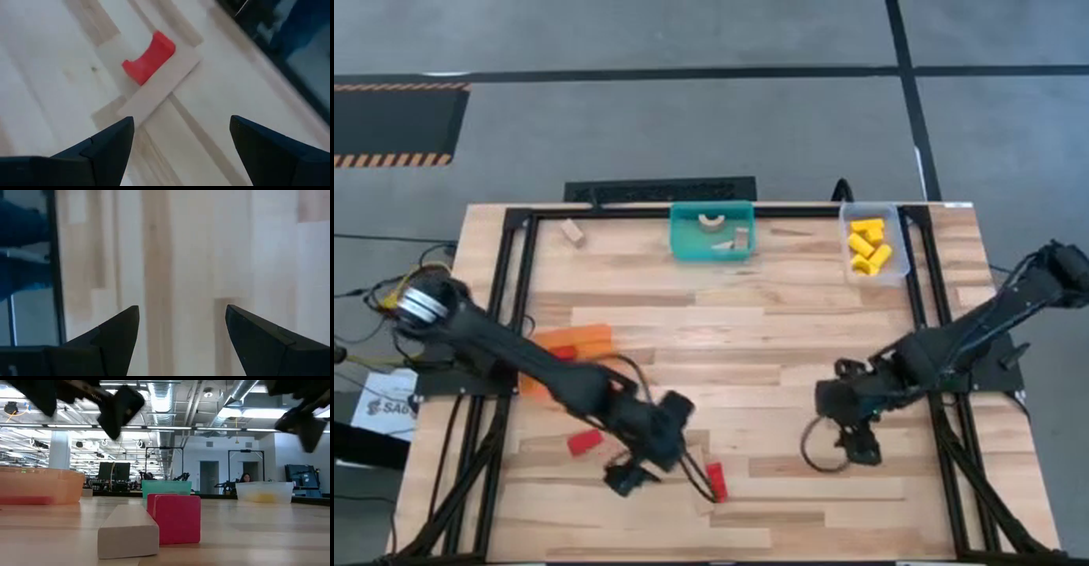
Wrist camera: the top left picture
How far must you still advance to be level with the pale wood bar located at (160, 84) (centimeters)?

In the gripper's forward direction, the gap from the tips to the pale wood bar located at (160, 84) measures 11.0 centimeters.

Along the hand's up/down axis, how far is the red arch block located at (149, 58) from the gripper's pointing line (centimeters)?

From the hand camera's perspective, the red arch block located at (149, 58) is offset from the gripper centerline by 2.7 centimeters up.

The pale wood bar located at (160, 84), left or right of the fingertips, and how much (centimeters)?

To be in line with the pale wood bar located at (160, 84), the fingertips should slide 1.8 centimeters to the left.

The red arch block located at (149, 58) — how far ahead of the fingertips along the approach axis (centimeters)?

Ignoring sideways offset, the red arch block located at (149, 58) is ahead of the fingertips along the tool axis by 11.2 centimeters.

How should I move, left or right, to get my gripper in line with the red arch block located at (149, 58)?

The lateral correction needed for the red arch block located at (149, 58) is to the left.

